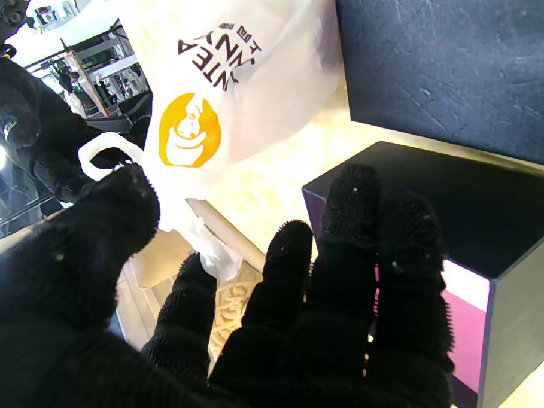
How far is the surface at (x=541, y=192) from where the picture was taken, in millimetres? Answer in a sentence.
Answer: The camera sees the surface at (x=541, y=192) at a depth of 175 mm.
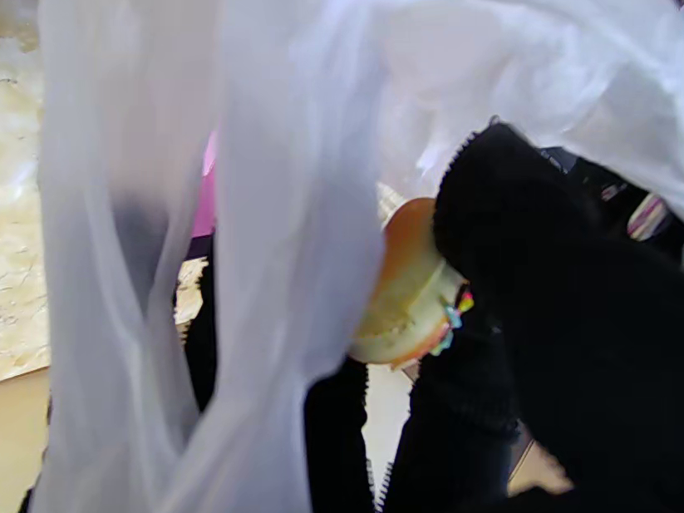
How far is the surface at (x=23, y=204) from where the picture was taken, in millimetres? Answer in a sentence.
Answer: The camera sees the surface at (x=23, y=204) at a depth of 259 mm.
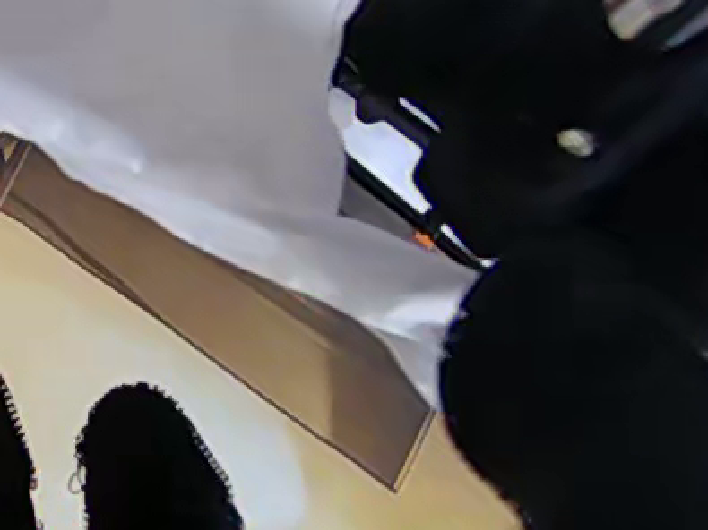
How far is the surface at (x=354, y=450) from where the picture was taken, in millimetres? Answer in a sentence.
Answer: The camera sees the surface at (x=354, y=450) at a depth of 761 mm.
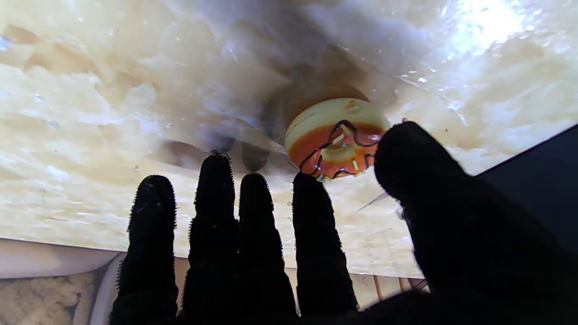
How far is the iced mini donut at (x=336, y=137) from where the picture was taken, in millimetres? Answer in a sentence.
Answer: The camera sees the iced mini donut at (x=336, y=137) at a depth of 101 mm.
